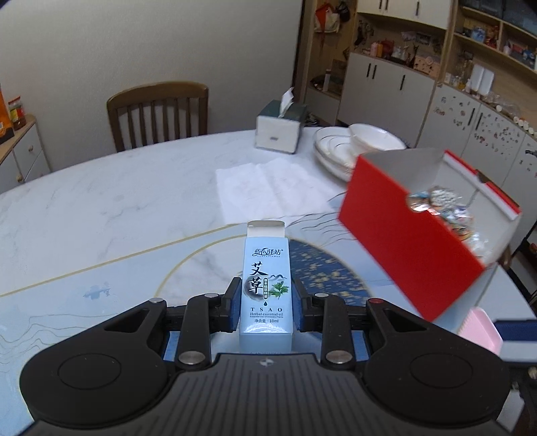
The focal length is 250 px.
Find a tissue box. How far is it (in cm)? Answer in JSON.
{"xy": [277, 133], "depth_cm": 47.8}
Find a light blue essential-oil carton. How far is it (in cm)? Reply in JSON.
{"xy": [265, 329], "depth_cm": 12.3}
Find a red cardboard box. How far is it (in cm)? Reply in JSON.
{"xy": [415, 247], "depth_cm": 24.3}
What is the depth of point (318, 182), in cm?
42.8
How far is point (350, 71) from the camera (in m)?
2.08
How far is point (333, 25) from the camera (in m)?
2.12
